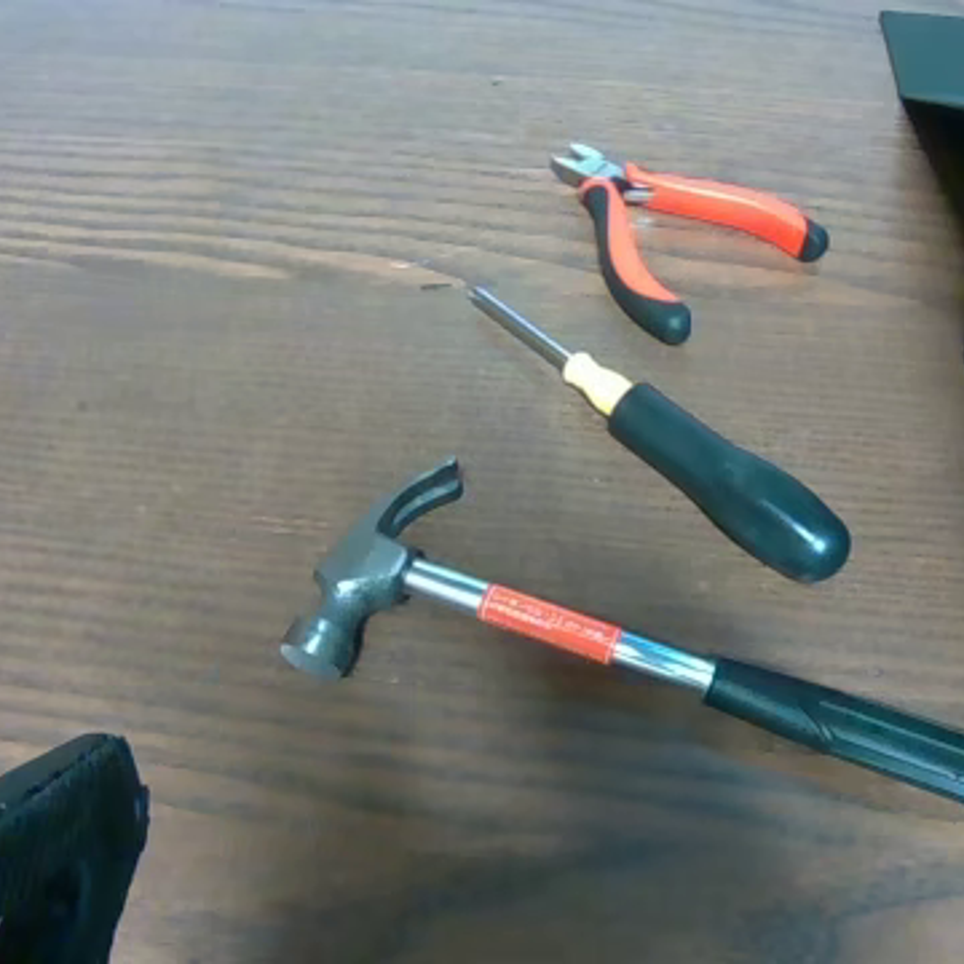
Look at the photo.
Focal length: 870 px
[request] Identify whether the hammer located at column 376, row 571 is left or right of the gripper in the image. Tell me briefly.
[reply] Hmm, left.
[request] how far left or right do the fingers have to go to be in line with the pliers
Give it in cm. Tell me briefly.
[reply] Approximately 1.9cm right.
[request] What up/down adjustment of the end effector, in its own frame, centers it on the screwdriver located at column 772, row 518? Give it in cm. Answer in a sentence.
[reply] The gripper should go 3.6cm down.
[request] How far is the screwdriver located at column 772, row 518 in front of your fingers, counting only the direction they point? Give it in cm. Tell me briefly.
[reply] 13.0cm forward.
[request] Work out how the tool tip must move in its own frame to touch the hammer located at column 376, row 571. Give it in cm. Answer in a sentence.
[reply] Go 4.8cm left, 4.3cm down and 11.4cm forward.
